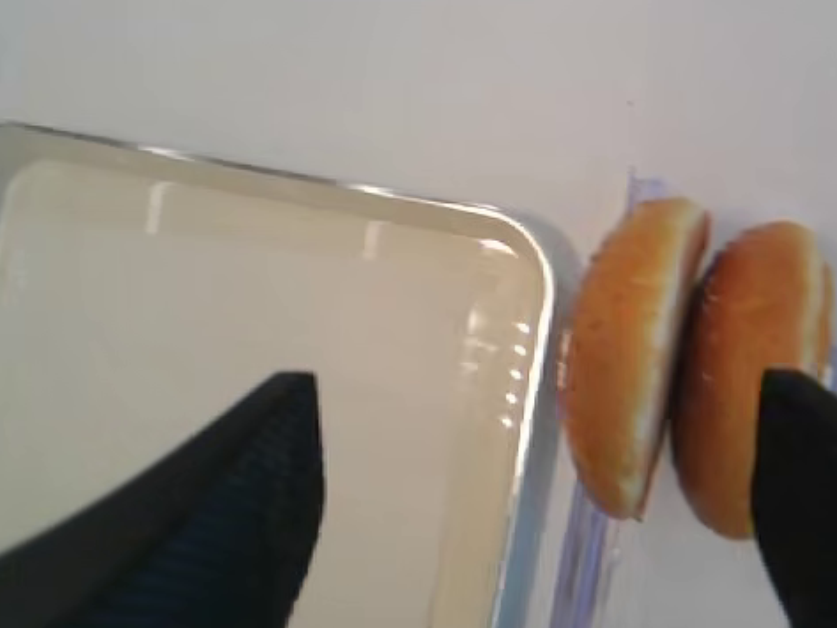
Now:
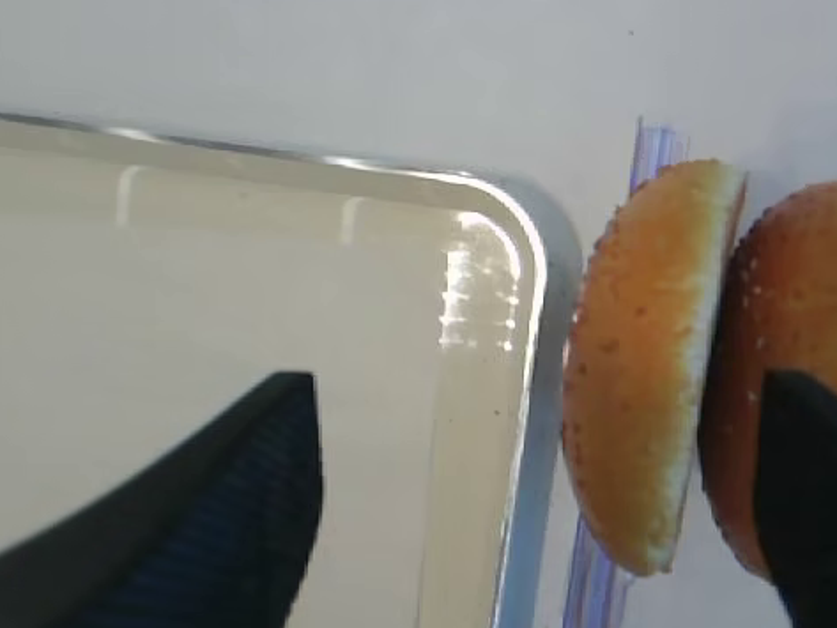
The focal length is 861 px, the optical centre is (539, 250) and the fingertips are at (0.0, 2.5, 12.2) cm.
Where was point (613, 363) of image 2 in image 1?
[598, 337]
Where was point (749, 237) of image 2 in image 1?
[711, 261]
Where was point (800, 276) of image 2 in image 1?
[743, 287]
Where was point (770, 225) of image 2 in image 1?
[725, 250]
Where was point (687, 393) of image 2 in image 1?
[651, 358]
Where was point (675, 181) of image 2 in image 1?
[649, 210]
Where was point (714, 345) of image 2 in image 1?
[680, 337]
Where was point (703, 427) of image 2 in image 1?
[669, 406]
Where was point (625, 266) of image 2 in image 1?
[609, 268]
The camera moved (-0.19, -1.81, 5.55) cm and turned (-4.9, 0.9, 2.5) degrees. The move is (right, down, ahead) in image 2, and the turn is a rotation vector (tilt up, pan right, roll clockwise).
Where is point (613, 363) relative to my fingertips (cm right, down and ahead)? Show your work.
In image 1: (598, 337)
Lens distortion: small
Corrected for the turn = (598, 337) rotated by (4.9, -0.9, -2.5) degrees = (586, 261)
Parallax in y = 261 - 363 = -102 px
Pixels from centre = 261 - 250 = 11 px
Depth = (focal length · move down - pixels from centre · move ahead) / parallax = (861 · (-1.81) - 11 · 5.55) / (-102) = (-1558.41 - 61.05) / (-102) = -1619.46 / (-102) = 15.9 cm
Right of the camera = (x - centre x) · depth / focal length = (613 - 539) · 15.9 / 861 = 1.4 cm
Down from the camera = (y - centre y) · depth / focal length = (363 - 250) · 15.9 / 861 = 2.1 cm
Offset = (right, down, depth) - fingertips = (1.4, 2.1, 15.9) - (0.0, 2.5, 12.2) = (1.4, -0.4, 3.7) cm
Between the fingers? no
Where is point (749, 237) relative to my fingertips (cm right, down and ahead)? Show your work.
In image 1: (711, 261)
Lens distortion: small
Corrected for the turn = (711, 261) rotated by (4.9, -0.9, -2.5) degrees = (696, 180)
Parallax in y = 180 - 237 = -57 px
Pixels from centre = 180 - 250 = -70 px
Depth = (focal length · move down - pixels from centre · move ahead) / parallax = (861 · (-1.81) - (-70) · 5.55) / (-57) = (-1558.41 - (-388.5)) / (-57) = -1169.91 / (-57) = 20.5 cm
Right of the camera = (x - centre x) · depth / focal length = (749 - 539) · 20.5 / 861 = 5.0 cm
Down from the camera = (y - centre y) · depth / focal length = (237 - 250) · 20.5 / 861 = -0.3 cm
Offset = (right, down, depth) - fingertips = (5.0, -0.3, 20.5) - (0.0, 2.5, 12.2) = (5.0, -2.8, 8.3) cm
Between the fingers? no
